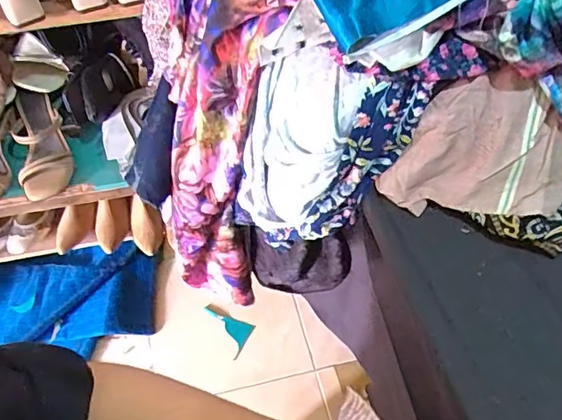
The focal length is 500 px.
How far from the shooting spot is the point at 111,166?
0.877 meters

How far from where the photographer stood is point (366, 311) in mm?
1021

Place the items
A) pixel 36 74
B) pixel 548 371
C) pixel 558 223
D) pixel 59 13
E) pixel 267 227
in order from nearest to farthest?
pixel 548 371 → pixel 558 223 → pixel 267 227 → pixel 59 13 → pixel 36 74

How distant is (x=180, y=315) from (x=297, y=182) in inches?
37.53

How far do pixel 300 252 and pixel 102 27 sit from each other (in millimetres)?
522

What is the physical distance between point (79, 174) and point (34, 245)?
445 mm

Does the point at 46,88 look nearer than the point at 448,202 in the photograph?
No

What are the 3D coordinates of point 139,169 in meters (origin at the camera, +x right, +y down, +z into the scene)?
(-0.171, -0.049, 0.601)

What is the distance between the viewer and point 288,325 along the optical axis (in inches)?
53.11

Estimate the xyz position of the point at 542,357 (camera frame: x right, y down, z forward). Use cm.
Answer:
(21.2, 12.0, 42.2)

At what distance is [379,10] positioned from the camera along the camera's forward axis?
429 mm

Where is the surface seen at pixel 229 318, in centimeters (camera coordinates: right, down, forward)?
(-14.3, 29.8, 137.6)

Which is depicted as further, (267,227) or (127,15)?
(127,15)

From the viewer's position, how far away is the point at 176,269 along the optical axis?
1372mm

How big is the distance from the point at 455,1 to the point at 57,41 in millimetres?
714

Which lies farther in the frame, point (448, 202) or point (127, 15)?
point (127, 15)

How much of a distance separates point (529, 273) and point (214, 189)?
34.6cm

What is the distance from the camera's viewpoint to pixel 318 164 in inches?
19.67

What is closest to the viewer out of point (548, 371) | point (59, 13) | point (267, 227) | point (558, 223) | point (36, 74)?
point (548, 371)

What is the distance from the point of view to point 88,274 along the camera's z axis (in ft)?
4.361

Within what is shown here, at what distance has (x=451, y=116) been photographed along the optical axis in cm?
47.1

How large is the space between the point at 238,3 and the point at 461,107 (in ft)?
0.760

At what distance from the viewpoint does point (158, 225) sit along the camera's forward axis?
124.9cm
